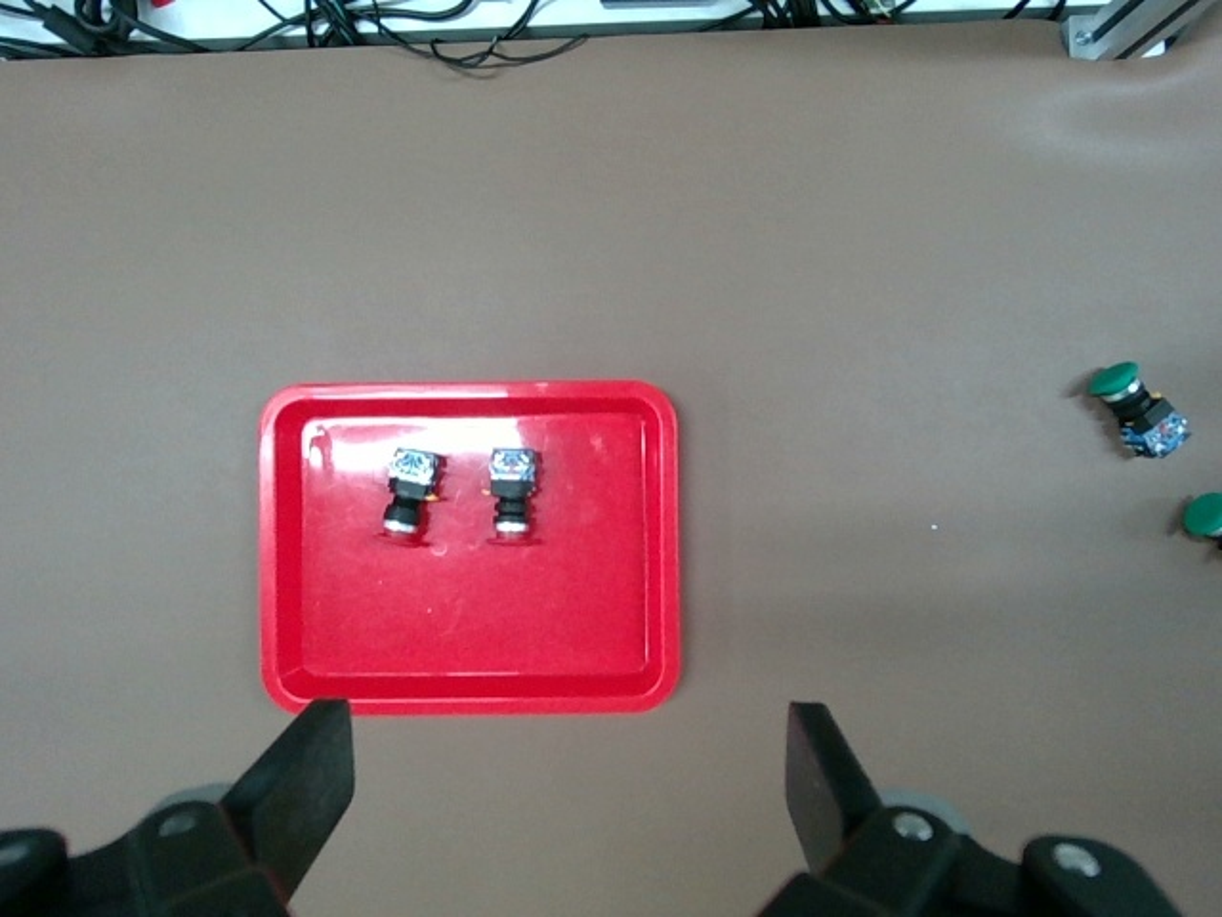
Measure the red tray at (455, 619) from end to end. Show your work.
Real span ~ 33.3 cm
Edges: (260, 550), (676, 546)
Apparent span = sqrt((676 - 260)**2 + (550 - 546)**2) = 416 px
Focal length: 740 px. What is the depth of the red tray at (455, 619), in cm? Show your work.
Depth = focal length * real span / apparent span = 740 * 33.3 / 416 = 59.2 cm
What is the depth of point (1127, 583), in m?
0.62
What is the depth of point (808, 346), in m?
0.62
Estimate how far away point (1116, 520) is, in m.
0.62
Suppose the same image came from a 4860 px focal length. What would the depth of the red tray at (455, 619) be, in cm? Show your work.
Depth = focal length * real span / apparent span = 4860 * 33.3 / 416 = 389.0 cm
